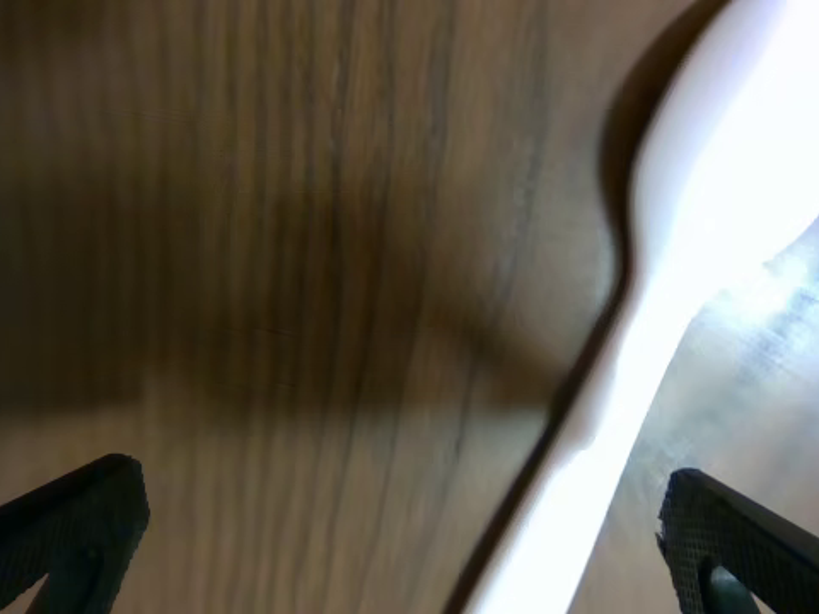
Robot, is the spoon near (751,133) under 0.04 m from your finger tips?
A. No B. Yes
A. No
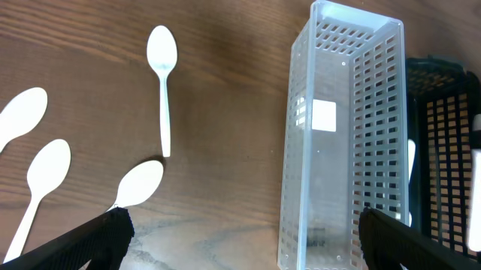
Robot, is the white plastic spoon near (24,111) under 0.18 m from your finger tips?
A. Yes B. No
B. No
